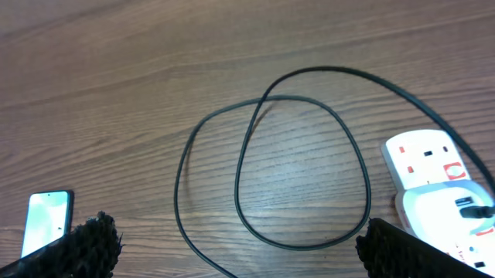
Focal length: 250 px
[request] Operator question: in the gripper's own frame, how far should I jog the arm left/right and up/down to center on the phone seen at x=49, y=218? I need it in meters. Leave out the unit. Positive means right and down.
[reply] -0.291, 0.190
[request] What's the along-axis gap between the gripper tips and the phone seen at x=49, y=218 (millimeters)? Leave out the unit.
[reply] 209
